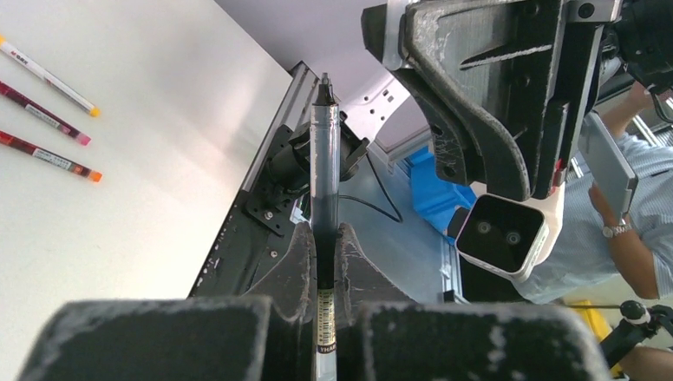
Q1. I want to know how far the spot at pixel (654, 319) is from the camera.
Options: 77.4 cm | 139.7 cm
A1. 77.4 cm

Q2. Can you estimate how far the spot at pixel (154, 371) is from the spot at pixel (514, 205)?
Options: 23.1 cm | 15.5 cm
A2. 23.1 cm

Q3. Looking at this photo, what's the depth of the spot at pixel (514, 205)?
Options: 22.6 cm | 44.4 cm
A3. 22.6 cm

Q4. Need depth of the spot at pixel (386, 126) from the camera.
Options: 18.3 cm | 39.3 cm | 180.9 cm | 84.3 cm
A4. 84.3 cm

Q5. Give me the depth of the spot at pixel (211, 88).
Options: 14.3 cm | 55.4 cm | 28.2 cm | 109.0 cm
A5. 55.4 cm

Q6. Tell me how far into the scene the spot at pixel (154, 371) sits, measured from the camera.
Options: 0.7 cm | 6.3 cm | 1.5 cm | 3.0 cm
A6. 3.0 cm

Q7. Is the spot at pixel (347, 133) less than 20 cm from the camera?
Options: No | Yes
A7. No

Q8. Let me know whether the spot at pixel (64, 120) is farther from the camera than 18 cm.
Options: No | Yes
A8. Yes

